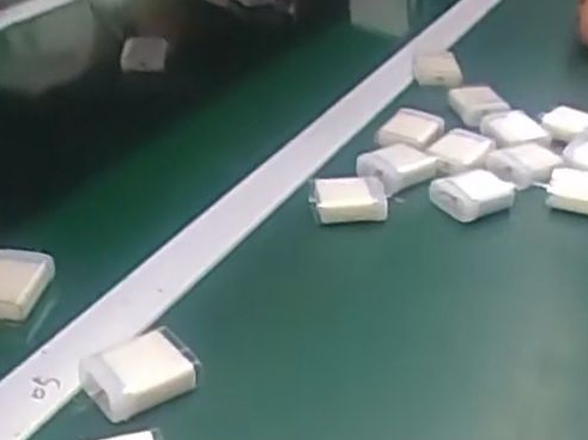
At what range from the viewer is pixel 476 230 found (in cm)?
61.9

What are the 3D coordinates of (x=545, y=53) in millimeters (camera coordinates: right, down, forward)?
(331, -220, 1127)

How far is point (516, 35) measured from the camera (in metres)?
1.079

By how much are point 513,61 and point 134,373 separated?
30.40 inches

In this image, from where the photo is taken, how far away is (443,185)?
622 millimetres

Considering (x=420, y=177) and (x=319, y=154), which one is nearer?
(x=420, y=177)

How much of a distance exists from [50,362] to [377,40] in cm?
178.2

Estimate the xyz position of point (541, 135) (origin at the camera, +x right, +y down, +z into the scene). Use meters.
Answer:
(0.204, -0.069, 0.705)

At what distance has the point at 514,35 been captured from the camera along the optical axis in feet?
3.527

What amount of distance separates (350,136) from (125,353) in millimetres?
320

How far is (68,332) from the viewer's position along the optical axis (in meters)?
0.502

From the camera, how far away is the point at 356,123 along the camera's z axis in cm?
74.4

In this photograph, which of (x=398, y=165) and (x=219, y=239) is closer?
(x=219, y=239)

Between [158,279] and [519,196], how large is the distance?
268 mm

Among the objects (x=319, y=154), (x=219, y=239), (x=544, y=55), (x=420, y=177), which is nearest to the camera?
(x=219, y=239)

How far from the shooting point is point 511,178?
66.2 cm

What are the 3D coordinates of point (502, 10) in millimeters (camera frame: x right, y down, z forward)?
(253, -256, 1043)

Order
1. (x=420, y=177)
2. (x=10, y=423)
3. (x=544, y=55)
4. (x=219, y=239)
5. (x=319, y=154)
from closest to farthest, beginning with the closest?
(x=10, y=423) → (x=219, y=239) → (x=420, y=177) → (x=319, y=154) → (x=544, y=55)

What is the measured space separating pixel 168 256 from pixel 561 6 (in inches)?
31.74

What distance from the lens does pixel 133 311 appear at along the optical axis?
53.2cm

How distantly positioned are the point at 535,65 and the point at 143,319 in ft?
2.472

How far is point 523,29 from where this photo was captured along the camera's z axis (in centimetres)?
108.4

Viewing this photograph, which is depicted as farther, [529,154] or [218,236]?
[529,154]
